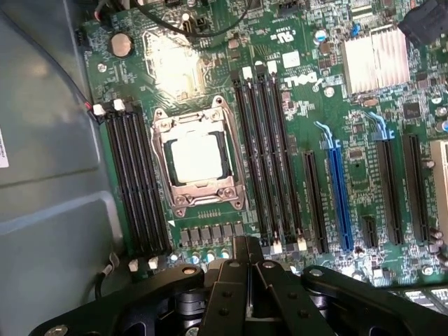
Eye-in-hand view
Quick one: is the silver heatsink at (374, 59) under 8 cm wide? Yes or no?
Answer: Yes
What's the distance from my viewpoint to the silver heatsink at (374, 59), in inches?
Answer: Around 8.4 in.
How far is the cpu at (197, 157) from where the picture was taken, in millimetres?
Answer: Roughly 246 mm.
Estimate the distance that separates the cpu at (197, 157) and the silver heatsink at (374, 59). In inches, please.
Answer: That's roughly 6.5 in.
